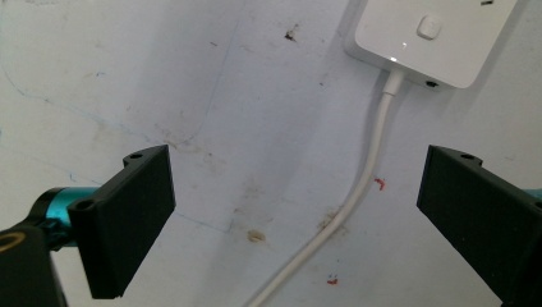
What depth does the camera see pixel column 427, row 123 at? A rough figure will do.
22 centimeters.
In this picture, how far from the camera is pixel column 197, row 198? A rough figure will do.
23 centimeters.
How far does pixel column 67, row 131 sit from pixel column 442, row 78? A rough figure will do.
29 centimeters.
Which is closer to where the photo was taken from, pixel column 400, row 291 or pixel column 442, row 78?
Pixel column 442, row 78.
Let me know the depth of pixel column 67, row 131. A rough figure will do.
23 centimeters.
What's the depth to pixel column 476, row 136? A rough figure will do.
22 centimeters.
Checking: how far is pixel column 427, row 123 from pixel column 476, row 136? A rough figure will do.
4 centimeters.
